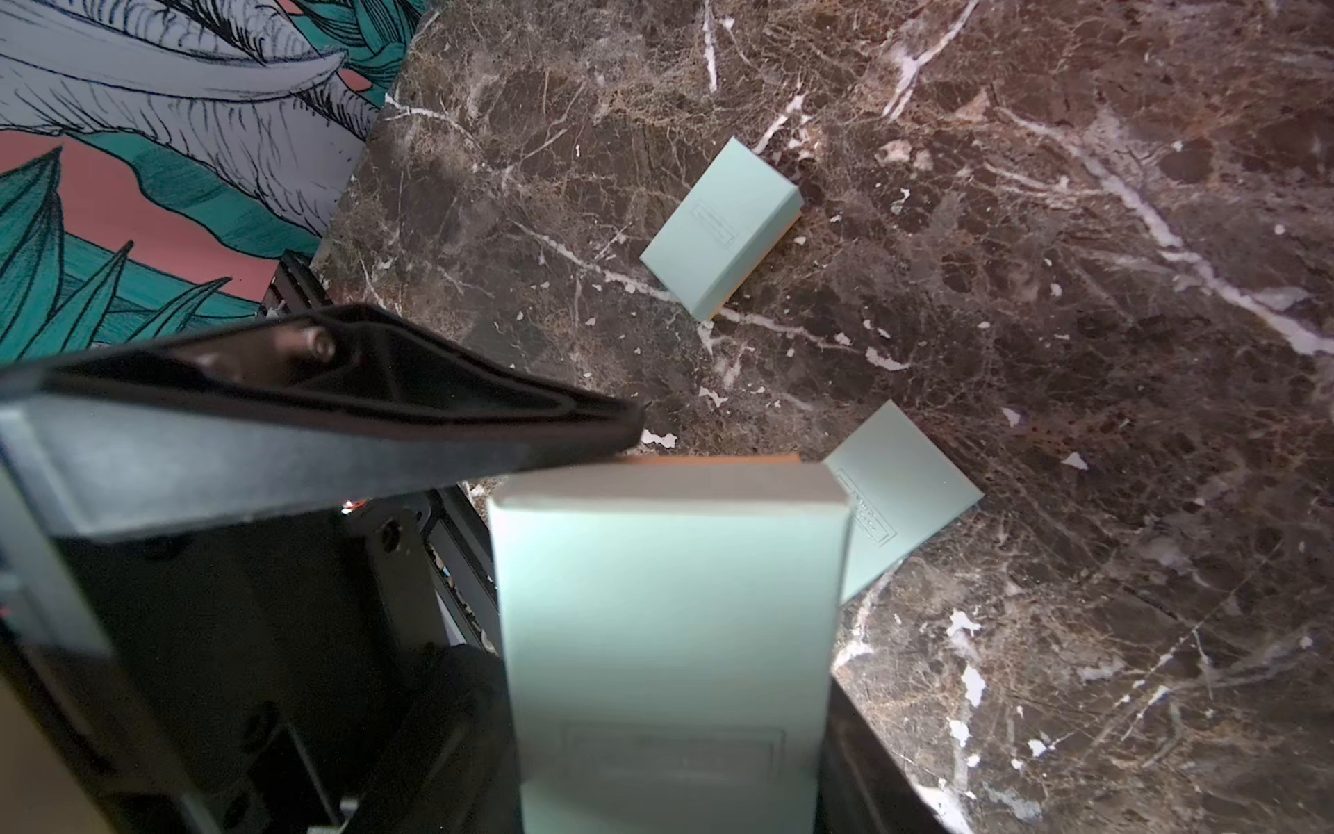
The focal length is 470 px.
**which one is more distant the box @ (738,210) or the mint-green lift-off lid @ (910,491)
Use a full sentence.**
Of the two, the box @ (738,210) and the mint-green lift-off lid @ (910,491), the farther is the box.

**Next, the distance between the box @ (738,210) and the mint-green lift-off lid @ (910,491). Reply in plain English.**
Straight-line distance, the box @ (738,210) to the mint-green lift-off lid @ (910,491): 6.2 in.

